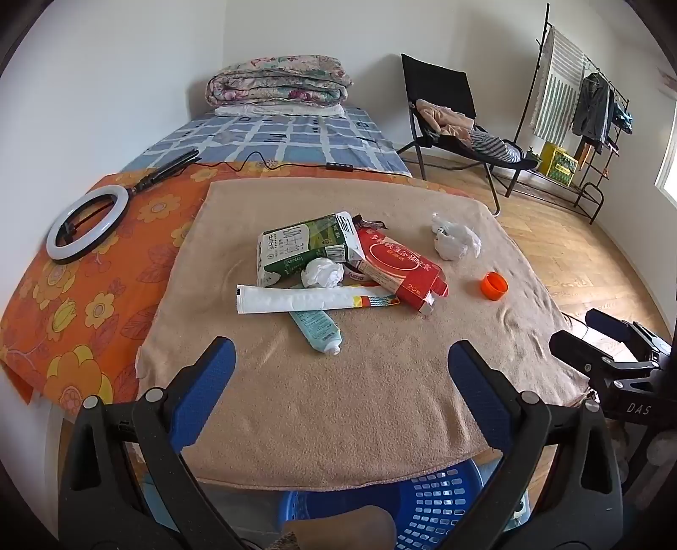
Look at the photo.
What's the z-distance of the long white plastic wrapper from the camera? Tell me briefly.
Looks like 27.1 cm.
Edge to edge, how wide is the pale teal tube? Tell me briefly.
roughly 3.5 cm
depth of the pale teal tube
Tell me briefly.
Roughly 27.9 cm.
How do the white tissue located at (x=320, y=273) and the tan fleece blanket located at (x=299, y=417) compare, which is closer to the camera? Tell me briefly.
The closer one is the tan fleece blanket.
